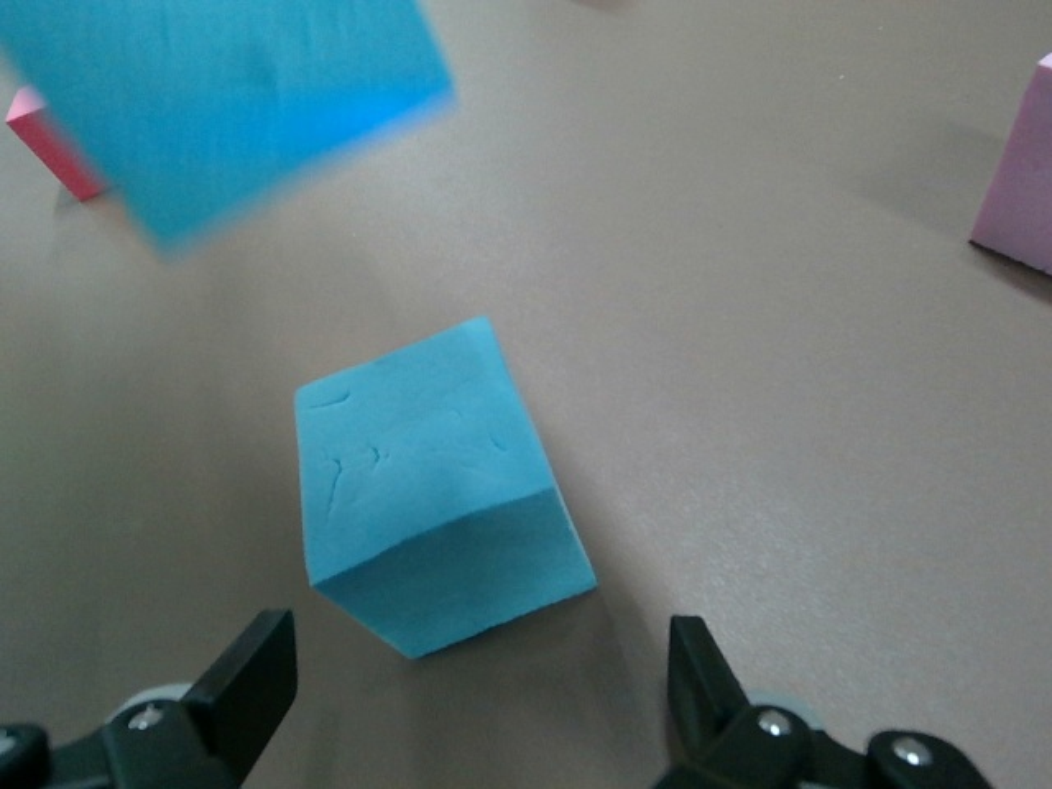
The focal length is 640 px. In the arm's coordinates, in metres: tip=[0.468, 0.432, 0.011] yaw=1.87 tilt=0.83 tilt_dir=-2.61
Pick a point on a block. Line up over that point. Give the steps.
Block: pixel (439, 535)
Spot straight below the gripper: (509, 652)
Error right in the picture ≈ 0.001 m
Error up in the picture ≈ 0.007 m
Picture right, in the arm's axes = (cos(yaw), sin(yaw)) = (cos(1.87), sin(1.87)) = (-0.295, 0.956)
Picture up, in the arm's axes = (-sin(yaw), cos(yaw)) = (-0.956, -0.295)
Move = error right * picture right + error up * picture up = 0.001 * (-0.295, 0.956) + 0.007 * (-0.956, -0.295) = (-0.007, -0.001) m
Target = tip + move = (0.468, 0.432) + (-0.007, -0.001) = (0.461, 0.431) m
Distance to move = sqrt((-0.007)^2 + (-0.001)^2) = 0.007 m
Lined up to begin with (within 0.02 m)? 0.007 < 0.02, so yes
